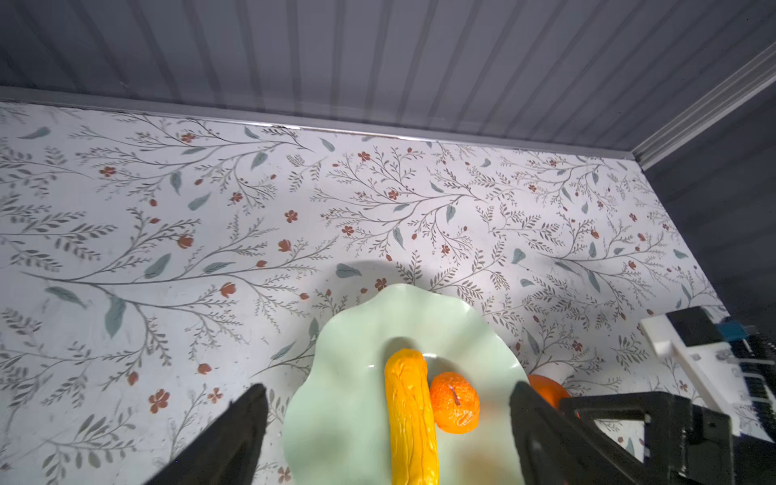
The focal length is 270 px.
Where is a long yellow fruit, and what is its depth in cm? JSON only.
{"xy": [410, 413], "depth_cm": 24.9}
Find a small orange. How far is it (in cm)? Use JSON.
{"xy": [454, 395], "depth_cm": 26.0}
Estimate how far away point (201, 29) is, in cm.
33.2
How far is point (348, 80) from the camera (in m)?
0.41
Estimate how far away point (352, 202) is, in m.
0.38
